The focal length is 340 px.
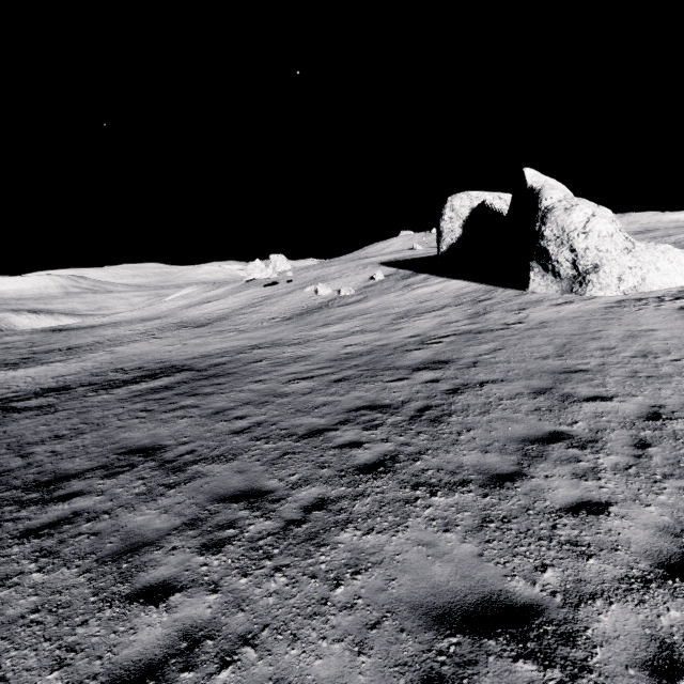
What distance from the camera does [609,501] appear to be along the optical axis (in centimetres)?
484

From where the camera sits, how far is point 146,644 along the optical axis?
141 inches

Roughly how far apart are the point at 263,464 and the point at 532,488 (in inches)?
193

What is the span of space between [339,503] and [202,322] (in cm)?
4025

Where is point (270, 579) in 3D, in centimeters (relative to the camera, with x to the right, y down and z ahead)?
(-88, 294, 423)

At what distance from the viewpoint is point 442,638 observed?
332 cm

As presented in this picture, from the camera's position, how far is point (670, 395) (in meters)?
7.65

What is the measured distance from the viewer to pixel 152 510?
600 centimetres

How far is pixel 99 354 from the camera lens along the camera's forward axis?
101 feet

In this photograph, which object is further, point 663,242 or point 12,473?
point 663,242

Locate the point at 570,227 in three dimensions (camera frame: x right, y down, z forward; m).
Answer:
(11.76, -5.92, 17.62)

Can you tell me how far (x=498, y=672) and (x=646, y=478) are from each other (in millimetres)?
4068

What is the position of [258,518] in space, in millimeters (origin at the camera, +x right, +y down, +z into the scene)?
(-1321, 2786, 5387)

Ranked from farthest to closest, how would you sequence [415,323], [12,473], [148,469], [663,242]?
[663,242] → [415,323] → [12,473] → [148,469]

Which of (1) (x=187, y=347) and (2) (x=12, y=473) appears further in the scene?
(1) (x=187, y=347)

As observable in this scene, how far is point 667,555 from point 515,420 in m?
3.57

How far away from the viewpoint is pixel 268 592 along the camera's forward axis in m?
4.06

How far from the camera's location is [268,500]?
5.81m

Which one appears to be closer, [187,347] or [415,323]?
[415,323]

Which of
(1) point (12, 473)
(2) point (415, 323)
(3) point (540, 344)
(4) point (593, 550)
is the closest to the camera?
(4) point (593, 550)

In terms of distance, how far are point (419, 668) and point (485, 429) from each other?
491 centimetres

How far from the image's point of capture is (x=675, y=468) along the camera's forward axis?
17.6ft

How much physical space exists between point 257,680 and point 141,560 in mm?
2613
